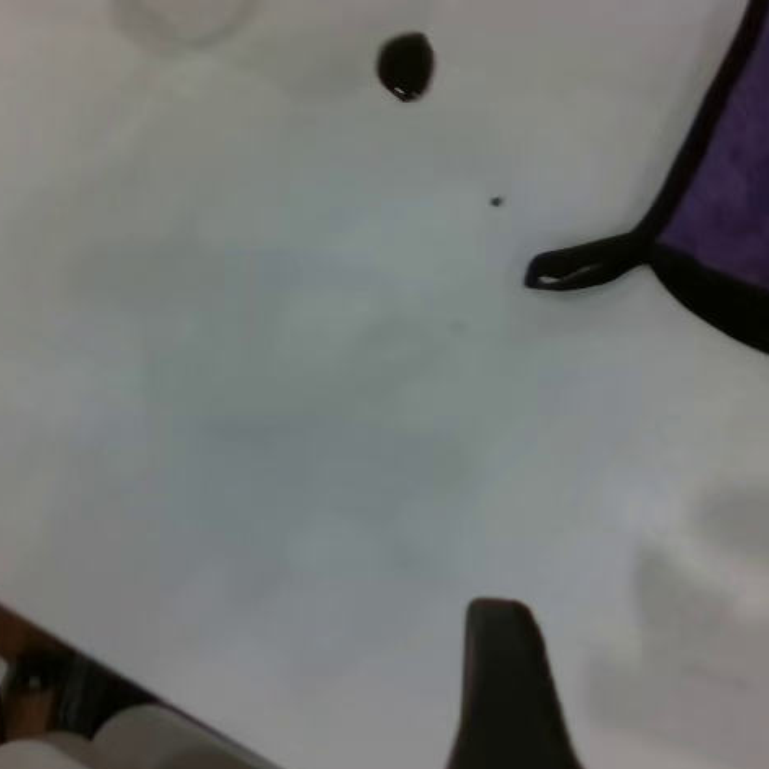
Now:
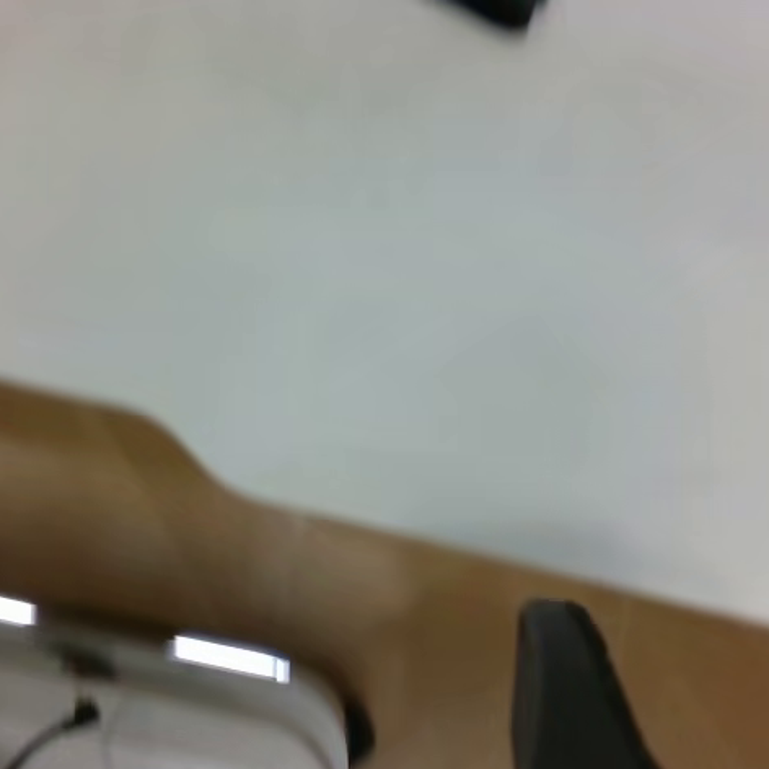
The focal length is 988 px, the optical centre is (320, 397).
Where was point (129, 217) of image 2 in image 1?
[430, 609]
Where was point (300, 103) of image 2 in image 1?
[652, 520]
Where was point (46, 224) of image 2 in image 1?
[342, 595]
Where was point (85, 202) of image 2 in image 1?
[386, 581]
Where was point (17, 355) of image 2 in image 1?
[289, 734]
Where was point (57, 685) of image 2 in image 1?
out of view
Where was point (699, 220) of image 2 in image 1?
out of view
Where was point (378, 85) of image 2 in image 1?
[758, 518]
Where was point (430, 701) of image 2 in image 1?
out of view
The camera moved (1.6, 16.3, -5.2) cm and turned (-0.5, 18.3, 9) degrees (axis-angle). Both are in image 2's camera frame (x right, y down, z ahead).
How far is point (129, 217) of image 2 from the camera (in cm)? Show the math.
Match in image 1: (430, 609)
Lens distortion: small
With the camera's turn undone = (430, 609) rotated by (0.5, -18.3, -9) degrees = (144, 607)
Disparity in y = 607 - 217 = 390 px
Pixels from centre = 607 - 397 = 210 px
Depth = (focal length * move down - pixels from centre * move ahead) / disparity = (988 * 16.3 - 210 * (-5.2)) / 390 = (16104.4 - (-1092)) / 390 = 17196.4 / 390 = 44.1 cm
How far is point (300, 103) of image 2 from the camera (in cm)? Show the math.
Match in image 1: (652, 520)
Lens distortion: small
With the camera's turn undone = (652, 520) rotated by (0.5, -18.3, -9) degrees = (339, 478)
Disparity in y = 478 - 103 = 375 px
Pixels from centre = 478 - 397 = 81 px
Depth = (focal length * move down - pixels from centre * move ahead) / disparity = (988 * 16.3 - 81 * (-5.2)) / 375 = (16104.4 - (-421.2)) / 375 = 16525.6 / 375 = 44.1 cm
